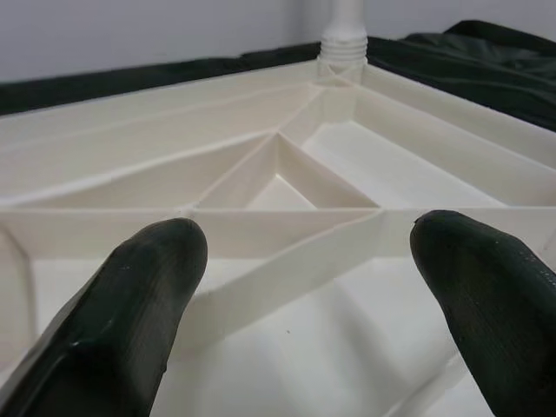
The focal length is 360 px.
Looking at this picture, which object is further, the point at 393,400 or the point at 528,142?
the point at 528,142

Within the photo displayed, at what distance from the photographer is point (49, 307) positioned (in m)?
0.17

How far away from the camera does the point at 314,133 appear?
321 millimetres

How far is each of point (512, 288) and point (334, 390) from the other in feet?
0.32

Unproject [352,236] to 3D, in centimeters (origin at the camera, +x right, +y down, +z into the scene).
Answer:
(4.0, 1.5, 18.8)

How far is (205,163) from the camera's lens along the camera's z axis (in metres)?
0.25

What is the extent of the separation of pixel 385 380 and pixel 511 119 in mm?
209

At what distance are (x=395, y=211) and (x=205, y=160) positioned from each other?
13.8 centimetres

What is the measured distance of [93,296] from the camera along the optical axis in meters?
0.06

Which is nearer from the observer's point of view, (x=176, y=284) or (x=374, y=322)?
(x=176, y=284)

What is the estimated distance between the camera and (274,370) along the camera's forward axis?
0.480ft

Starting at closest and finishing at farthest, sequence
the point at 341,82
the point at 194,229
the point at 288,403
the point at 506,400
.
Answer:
the point at 506,400 → the point at 194,229 → the point at 288,403 → the point at 341,82

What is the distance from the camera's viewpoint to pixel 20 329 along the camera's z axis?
0.508 feet

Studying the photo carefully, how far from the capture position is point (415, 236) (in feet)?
0.33

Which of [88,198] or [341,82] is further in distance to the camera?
[341,82]

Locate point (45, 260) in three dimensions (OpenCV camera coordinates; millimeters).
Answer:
(-126, 28, 188)

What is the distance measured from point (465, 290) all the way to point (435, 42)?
613 mm

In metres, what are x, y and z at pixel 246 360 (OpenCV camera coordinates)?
(-0.014, 0.065, 0.149)

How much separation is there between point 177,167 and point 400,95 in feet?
0.67

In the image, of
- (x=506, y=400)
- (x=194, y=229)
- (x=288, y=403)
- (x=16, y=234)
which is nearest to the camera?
(x=506, y=400)

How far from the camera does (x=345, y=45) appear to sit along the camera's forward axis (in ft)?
1.09

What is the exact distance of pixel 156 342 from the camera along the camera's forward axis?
6.8 centimetres
